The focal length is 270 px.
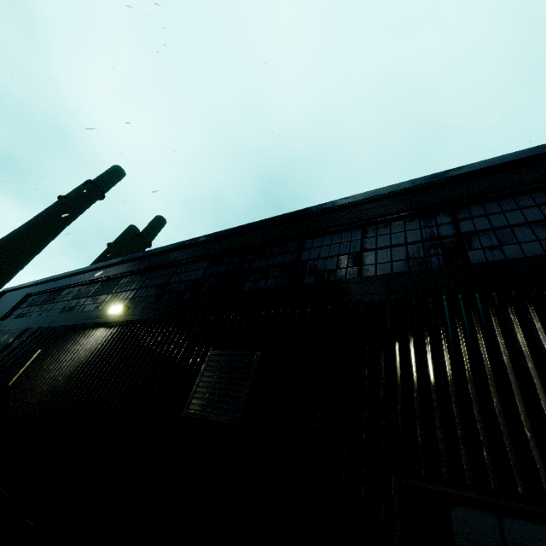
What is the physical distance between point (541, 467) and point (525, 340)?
1.11 metres

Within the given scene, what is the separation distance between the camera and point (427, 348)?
10.1ft

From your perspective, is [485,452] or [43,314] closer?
[485,452]

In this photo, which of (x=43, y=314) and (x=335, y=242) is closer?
(x=335, y=242)

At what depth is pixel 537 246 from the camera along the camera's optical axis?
3475 millimetres

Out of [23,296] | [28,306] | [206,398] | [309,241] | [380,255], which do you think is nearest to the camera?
[206,398]

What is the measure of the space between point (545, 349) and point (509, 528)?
1540mm

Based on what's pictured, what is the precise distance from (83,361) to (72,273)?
21.4 ft

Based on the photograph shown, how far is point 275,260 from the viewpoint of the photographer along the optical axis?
585 cm

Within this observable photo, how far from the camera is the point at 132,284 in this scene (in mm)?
8328

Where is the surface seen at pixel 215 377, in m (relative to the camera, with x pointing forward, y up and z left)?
(4.12, -1.58, 0.87)

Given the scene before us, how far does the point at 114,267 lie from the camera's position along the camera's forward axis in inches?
382

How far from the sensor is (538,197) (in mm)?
3984

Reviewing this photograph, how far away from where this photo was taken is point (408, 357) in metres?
3.10

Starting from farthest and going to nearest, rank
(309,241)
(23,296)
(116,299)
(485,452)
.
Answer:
(23,296) → (116,299) → (309,241) → (485,452)

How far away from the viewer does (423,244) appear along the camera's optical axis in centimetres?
434

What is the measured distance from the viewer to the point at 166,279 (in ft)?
24.7

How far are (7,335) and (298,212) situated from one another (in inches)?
444

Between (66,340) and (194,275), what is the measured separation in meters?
4.00

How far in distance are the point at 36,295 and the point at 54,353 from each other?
717cm

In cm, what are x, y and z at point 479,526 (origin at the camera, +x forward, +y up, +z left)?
(213, -198, -161)

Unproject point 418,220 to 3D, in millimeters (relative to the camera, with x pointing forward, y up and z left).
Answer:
(4758, 914, -2535)

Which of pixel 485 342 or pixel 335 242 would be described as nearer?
pixel 485 342
